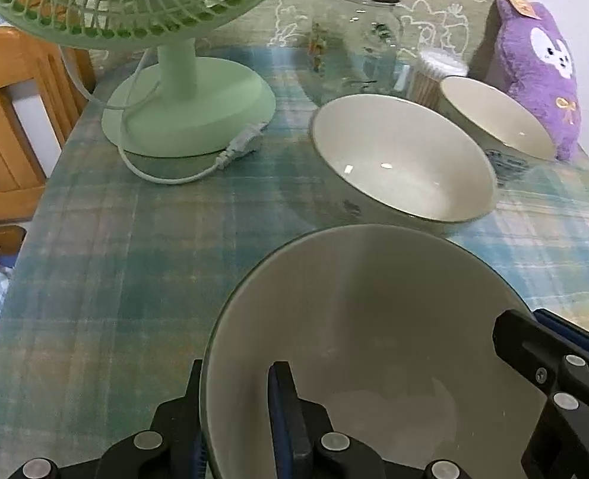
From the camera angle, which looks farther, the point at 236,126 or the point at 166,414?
the point at 236,126

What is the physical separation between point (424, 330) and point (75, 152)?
0.314 meters

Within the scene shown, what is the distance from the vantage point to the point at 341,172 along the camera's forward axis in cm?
24.5

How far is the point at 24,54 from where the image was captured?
1.023ft

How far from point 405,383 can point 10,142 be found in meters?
0.576

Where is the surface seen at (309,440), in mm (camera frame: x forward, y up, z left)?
(74, -45, -5)

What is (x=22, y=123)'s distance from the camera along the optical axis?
41.3 cm

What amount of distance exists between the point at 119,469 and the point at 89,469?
0.035ft

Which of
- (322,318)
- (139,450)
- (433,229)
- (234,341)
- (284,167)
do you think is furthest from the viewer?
(284,167)

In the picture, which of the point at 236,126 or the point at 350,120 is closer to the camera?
the point at 350,120

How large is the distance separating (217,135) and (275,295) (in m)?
0.211

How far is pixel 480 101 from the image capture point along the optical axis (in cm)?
32.3

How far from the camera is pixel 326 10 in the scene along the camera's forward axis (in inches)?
11.25

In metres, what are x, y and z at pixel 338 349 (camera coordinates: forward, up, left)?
(0.145, -0.045, -0.019)

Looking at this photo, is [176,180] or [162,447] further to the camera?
[176,180]

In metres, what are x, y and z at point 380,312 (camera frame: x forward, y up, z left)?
(0.147, -0.030, -0.036)

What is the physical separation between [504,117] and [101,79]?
468 millimetres

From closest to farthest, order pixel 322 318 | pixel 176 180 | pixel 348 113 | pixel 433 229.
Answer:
1. pixel 322 318
2. pixel 433 229
3. pixel 348 113
4. pixel 176 180

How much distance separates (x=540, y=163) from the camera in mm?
253

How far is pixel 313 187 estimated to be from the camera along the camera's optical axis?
0.932 ft

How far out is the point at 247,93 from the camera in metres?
0.329

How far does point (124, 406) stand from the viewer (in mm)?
166

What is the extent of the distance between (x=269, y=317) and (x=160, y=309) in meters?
0.112
